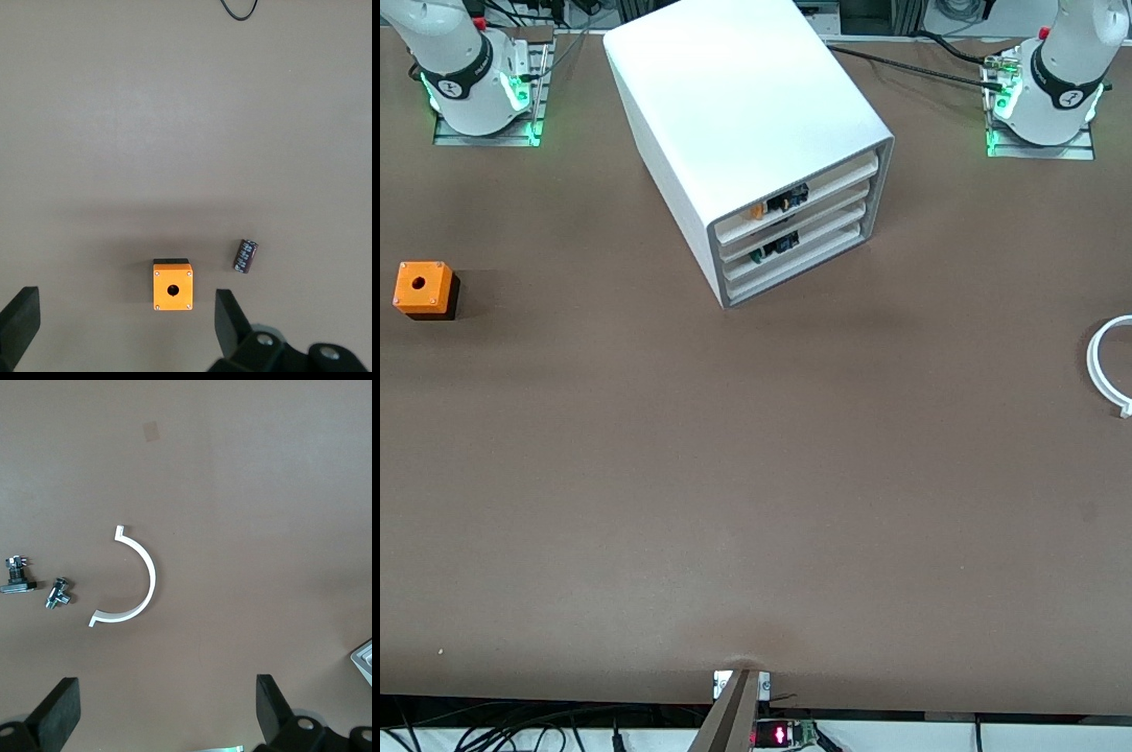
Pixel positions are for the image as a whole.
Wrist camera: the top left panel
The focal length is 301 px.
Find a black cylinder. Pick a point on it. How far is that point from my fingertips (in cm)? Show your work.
Where the fingertips would meet: at (130, 296), depth ≈ 16.4 cm
Black cylinder: at (247, 255), depth ≈ 58.4 cm
Forward = object depth - fingertip depth = 58.4 - 16.4 = 42.0 cm
Right of the fingertips ≈ 20.0 cm
Down from the fingertips ≈ 7.3 cm
Total distance = sqrt(forward^2 + right^2 + down^2) = sqrt(42.0^2 + 20.0^2 + 7.3^2) = 47.1 cm
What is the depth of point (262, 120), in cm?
57.8
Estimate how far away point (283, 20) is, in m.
0.56
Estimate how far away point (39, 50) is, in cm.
56.3
